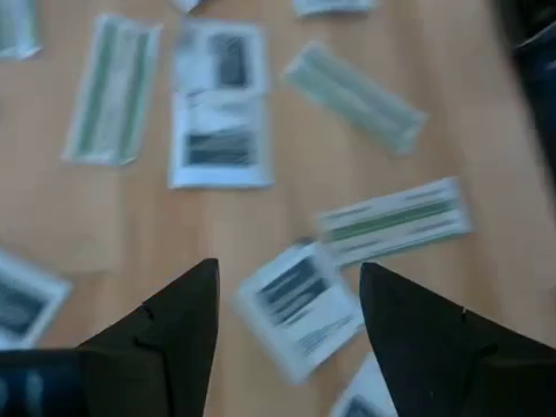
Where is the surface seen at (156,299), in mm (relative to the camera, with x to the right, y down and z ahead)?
(-26, 19, 78)

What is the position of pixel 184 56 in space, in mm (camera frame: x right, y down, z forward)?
(-55, -89, 217)

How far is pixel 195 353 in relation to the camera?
78 mm

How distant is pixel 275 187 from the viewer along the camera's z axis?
210mm

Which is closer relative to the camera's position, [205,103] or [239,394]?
[239,394]

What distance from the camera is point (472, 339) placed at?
0.065 meters

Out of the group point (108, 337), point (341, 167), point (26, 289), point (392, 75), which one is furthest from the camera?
point (392, 75)

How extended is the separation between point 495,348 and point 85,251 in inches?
6.79

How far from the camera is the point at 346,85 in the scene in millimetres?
241

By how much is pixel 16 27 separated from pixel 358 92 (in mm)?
200

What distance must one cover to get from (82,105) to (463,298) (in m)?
0.240

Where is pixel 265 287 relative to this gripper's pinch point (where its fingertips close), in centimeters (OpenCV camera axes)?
(-1.1, 2.1, 8.4)

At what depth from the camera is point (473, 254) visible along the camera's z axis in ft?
0.761

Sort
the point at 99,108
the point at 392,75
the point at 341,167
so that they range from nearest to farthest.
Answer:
the point at 99,108 < the point at 341,167 < the point at 392,75

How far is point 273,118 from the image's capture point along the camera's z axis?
22.1 centimetres

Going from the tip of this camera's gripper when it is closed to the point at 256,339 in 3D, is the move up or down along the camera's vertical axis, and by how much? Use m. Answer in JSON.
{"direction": "down", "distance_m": 0.046}

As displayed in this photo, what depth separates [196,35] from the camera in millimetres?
223

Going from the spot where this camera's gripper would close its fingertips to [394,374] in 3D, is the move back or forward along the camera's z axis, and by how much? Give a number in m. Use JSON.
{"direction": "back", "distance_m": 0.023}

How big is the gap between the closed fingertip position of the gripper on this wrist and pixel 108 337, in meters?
0.059

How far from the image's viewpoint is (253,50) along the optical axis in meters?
0.230

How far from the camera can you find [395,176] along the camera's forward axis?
0.232m

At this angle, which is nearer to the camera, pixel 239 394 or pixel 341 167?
pixel 239 394

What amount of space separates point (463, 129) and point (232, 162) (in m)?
0.159

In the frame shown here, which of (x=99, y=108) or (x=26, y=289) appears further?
(x=99, y=108)

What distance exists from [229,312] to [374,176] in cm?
11.6

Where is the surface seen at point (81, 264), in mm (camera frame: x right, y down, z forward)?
(-94, 27, 175)

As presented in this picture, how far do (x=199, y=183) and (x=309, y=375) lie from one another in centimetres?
11.4
